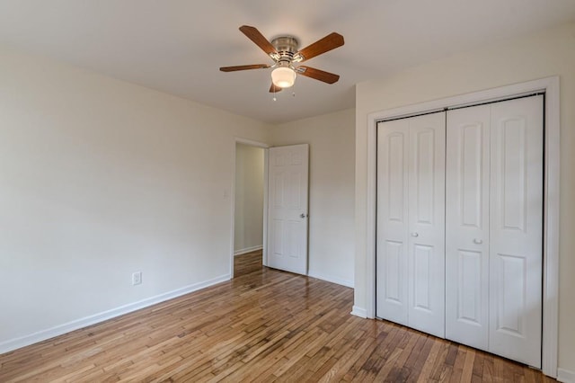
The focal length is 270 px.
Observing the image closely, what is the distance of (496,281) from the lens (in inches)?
84.7

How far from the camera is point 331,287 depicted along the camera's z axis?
3.71m

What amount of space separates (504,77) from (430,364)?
230cm

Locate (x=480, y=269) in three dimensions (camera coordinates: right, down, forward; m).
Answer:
(1.60, 0.65, 2.23)

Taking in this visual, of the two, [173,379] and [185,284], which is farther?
[185,284]

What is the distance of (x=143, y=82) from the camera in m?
2.90

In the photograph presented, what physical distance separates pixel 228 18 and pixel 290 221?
3.09 metres

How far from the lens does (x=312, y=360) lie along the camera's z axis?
2105 mm

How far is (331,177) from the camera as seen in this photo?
398 centimetres

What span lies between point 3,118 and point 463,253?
399 centimetres

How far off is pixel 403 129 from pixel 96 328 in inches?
139

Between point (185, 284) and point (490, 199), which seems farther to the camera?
point (185, 284)

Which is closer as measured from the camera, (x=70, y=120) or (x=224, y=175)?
(x=70, y=120)

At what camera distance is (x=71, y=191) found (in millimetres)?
2531

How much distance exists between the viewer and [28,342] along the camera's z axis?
7.47 ft

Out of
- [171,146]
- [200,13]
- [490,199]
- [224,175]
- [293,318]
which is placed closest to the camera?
[200,13]

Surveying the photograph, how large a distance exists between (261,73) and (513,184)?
7.73 feet

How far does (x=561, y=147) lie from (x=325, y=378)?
2.31 metres

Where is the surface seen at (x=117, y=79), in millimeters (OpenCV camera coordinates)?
(-1786, -1174, 2814)

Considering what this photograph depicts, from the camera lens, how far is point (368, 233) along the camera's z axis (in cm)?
281

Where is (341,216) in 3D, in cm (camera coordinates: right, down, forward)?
(78, 36, 386)

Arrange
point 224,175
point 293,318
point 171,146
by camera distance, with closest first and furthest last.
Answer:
point 293,318
point 171,146
point 224,175

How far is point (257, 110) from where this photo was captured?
3.84 metres
